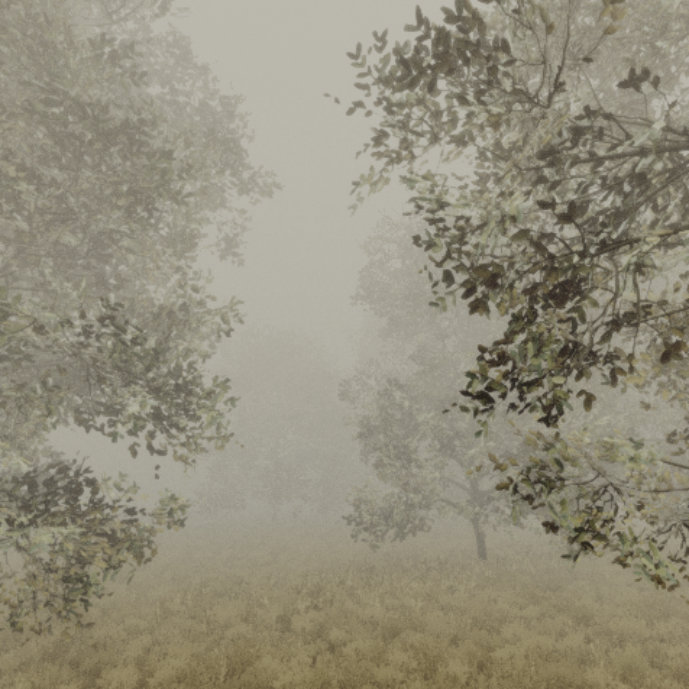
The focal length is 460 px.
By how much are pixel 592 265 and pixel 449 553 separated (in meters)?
17.3

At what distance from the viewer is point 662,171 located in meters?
4.48

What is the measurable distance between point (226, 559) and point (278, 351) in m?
22.9

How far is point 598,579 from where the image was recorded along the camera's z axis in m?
12.8

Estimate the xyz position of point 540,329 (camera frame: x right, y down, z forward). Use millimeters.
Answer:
(1527, -113, 3445)

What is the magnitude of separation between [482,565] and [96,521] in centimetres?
1188

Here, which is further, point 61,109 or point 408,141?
point 61,109

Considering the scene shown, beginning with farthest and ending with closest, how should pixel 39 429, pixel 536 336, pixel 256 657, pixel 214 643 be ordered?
1. pixel 39 429
2. pixel 214 643
3. pixel 256 657
4. pixel 536 336

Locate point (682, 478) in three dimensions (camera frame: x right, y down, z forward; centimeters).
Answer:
(387, 154, 489)

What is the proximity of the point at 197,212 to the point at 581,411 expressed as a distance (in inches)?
563

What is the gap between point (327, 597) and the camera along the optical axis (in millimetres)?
11518

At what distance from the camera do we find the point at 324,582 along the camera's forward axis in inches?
487

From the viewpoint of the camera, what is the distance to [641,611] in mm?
9296

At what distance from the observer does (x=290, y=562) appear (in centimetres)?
1716

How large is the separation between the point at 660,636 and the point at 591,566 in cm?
631

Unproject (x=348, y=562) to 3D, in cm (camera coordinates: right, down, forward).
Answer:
(23, 877, 1845)

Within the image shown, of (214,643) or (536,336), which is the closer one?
(536,336)

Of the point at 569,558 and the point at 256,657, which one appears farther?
the point at 256,657

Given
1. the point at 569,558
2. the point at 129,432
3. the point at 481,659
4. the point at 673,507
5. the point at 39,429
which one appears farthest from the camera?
the point at 673,507

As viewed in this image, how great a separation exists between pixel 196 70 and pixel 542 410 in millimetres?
12441

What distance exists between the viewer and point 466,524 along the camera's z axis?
104ft

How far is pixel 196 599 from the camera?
1178 centimetres
